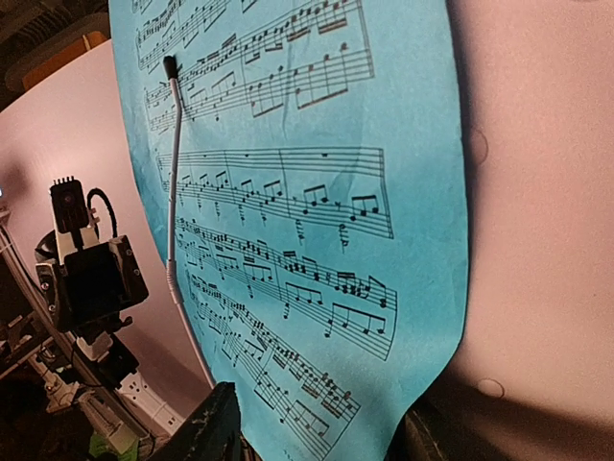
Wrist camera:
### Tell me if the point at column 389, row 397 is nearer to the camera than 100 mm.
yep

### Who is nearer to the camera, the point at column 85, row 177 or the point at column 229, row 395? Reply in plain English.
The point at column 229, row 395 is nearer.

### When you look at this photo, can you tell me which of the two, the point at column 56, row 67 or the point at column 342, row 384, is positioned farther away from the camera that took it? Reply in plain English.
Looks like the point at column 56, row 67.

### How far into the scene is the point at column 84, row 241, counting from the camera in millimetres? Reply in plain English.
266 mm.

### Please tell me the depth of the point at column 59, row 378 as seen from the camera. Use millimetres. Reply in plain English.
Looks like 1009 mm.

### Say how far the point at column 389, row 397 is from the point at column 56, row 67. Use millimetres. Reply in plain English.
roughly 2929 mm

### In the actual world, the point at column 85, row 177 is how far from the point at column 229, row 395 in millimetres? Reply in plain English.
That's roughly 676 mm.

